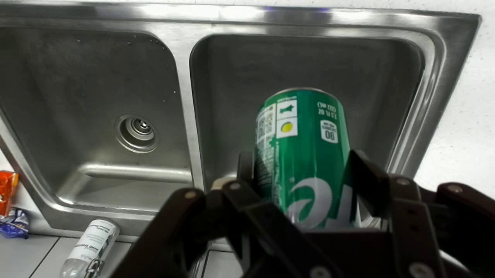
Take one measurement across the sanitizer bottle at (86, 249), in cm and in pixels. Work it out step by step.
Physical span ≈ 7.4 cm
Edges: (75, 244), (106, 259)
Span in pixels = √((106 − 75)² + (259 − 244)²) = 34 px
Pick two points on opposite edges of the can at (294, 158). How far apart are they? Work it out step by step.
Physical span ≈ 4.9 cm
Edges: (255, 160), (348, 156)
Span in pixels = √((348 − 255)² + (160 − 156)²) = 93 px
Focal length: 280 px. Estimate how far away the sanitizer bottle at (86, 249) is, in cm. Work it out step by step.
Depth = focal length × physical span / span in pixels = 280 × 7.4 / 34 = 60.9 cm
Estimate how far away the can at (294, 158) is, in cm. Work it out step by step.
Depth = focal length × physical span / span in pixels = 280 × 4.9 / 93 = 14.8 cm
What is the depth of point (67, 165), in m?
0.727
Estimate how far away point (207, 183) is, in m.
0.627
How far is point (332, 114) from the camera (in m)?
0.155
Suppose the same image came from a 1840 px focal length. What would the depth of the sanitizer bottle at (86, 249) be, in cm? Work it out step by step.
Depth = focal length × physical span / span in pixels = 1840 × 7.4 / 34 = 400.5 cm
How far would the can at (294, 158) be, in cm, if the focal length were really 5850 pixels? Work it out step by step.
Depth = focal length × physical span / span in pixels = 5850 × 4.9 / 93 = 308.2 cm
